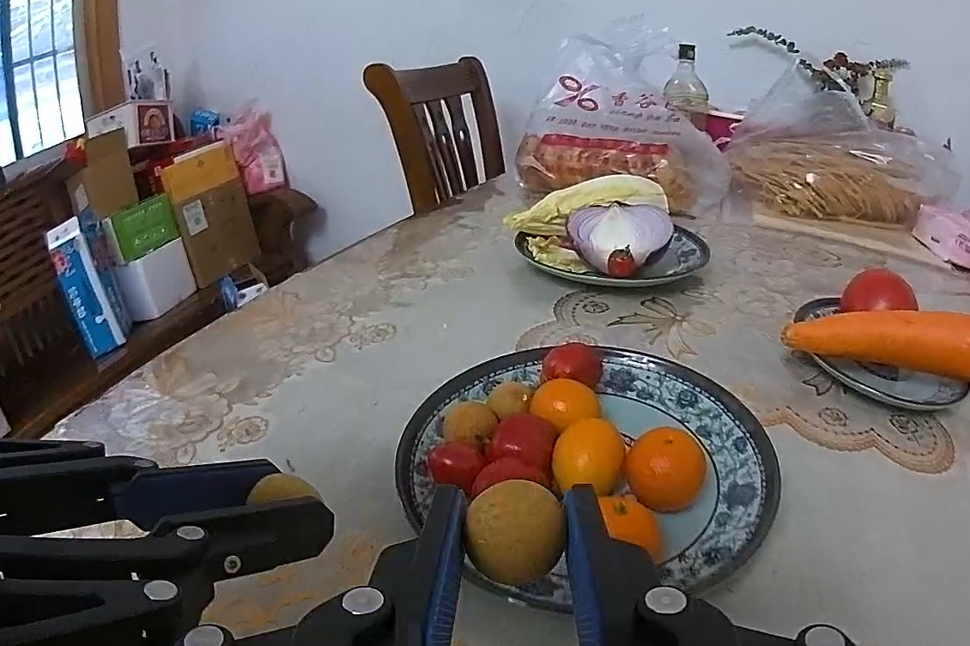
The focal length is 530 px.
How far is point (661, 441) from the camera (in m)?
0.21
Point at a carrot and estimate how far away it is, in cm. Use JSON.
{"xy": [953, 344], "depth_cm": 25.3}
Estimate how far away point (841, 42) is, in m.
0.83
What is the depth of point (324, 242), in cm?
173.5
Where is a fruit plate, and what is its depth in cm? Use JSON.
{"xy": [643, 390], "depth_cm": 28.9}
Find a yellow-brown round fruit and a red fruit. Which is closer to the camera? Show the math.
Yellow-brown round fruit: at (514, 522), depth: about 10.6 cm
Red fruit: at (576, 359), depth: about 27.1 cm
Comparison: 10.6 < 27.1
Answer: yellow-brown round fruit
